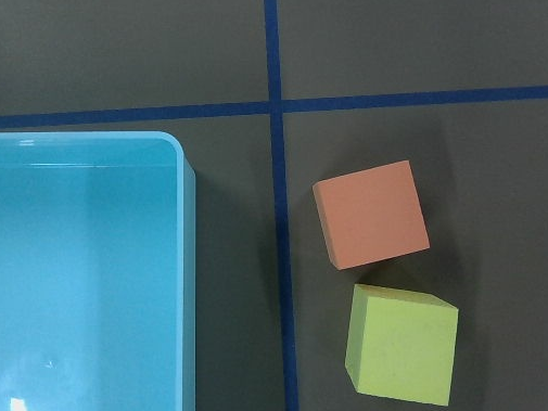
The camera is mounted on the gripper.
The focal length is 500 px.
A gripper closing on the orange cube needs an opening of about 6.6 centimetres.
Relative to the camera, the turquoise box sits at a depth of 30.8 centimetres.
The z-distance from the camera to the orange cube is 33.5 centimetres.
